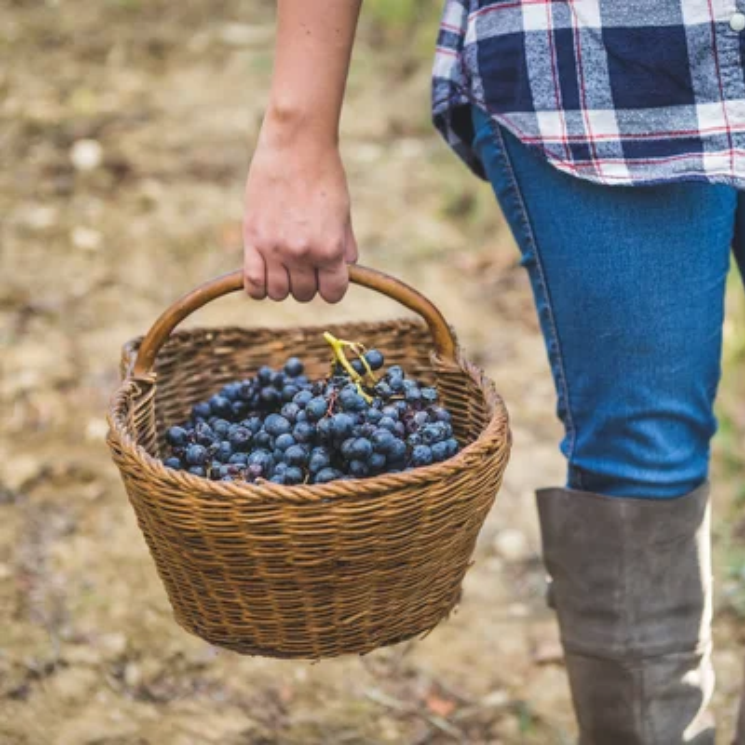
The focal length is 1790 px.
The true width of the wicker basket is 33 centimeters.
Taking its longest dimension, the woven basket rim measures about 33 centimeters.
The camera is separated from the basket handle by 155 centimeters.
